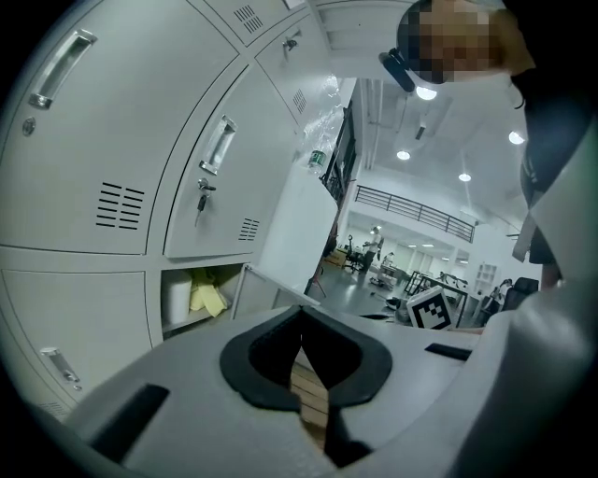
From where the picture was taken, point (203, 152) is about 191 mm away.
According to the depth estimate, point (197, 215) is 225 mm from the camera.
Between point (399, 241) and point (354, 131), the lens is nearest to point (354, 131).
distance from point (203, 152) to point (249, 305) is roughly 433 mm
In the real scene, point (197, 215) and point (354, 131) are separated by 5320 mm, point to point.
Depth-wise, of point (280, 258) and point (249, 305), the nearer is point (249, 305).
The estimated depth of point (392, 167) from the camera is 4782 mm.
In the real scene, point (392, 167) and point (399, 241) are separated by 3012 mm, point to point.
